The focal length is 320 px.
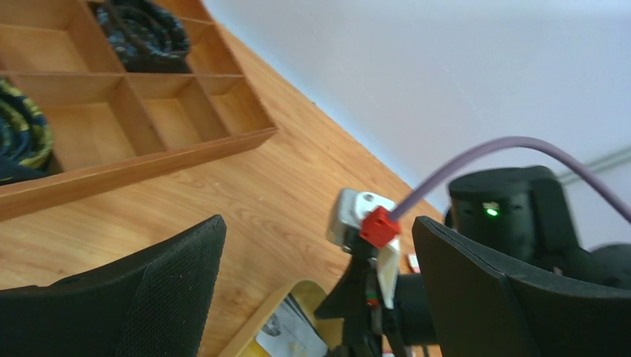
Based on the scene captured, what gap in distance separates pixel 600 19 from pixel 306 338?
2.347 ft

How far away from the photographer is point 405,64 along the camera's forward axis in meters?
0.624

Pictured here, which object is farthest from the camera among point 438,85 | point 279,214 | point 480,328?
point 438,85

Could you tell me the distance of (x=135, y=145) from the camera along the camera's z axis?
311mm

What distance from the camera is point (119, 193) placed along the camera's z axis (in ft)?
0.952

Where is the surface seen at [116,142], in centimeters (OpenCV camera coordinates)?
(-19.7, -3.8, 30.6)

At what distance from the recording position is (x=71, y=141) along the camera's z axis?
275 mm

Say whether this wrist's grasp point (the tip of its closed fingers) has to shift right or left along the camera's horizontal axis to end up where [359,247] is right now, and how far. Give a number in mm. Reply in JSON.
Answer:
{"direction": "right", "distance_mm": 27}

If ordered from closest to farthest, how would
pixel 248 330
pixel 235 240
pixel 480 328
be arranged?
pixel 480 328 < pixel 248 330 < pixel 235 240

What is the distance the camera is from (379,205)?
0.223 meters

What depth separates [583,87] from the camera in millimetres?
659

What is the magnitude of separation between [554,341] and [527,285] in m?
0.011

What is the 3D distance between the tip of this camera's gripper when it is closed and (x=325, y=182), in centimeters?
41.2

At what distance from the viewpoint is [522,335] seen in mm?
69

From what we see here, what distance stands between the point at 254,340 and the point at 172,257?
0.235 meters

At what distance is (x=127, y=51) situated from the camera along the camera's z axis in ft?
0.969

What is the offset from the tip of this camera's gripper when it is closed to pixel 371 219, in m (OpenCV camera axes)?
(0.034, 0.006, 0.062)

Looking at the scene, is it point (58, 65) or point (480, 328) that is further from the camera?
point (58, 65)

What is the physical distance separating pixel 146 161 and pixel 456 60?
1.899 feet

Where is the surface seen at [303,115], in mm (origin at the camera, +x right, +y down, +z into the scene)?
(-33, -126, 612)

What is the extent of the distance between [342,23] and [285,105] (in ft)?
0.577

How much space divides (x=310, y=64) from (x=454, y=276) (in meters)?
0.585

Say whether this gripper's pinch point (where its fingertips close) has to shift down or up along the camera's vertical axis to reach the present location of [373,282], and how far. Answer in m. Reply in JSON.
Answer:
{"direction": "down", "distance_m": 0.057}

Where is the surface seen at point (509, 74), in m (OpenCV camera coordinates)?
(0.378, -0.215, 0.639)

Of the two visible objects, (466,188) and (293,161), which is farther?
(293,161)

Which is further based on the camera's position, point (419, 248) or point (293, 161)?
point (293, 161)

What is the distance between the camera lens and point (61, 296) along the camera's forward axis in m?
0.055
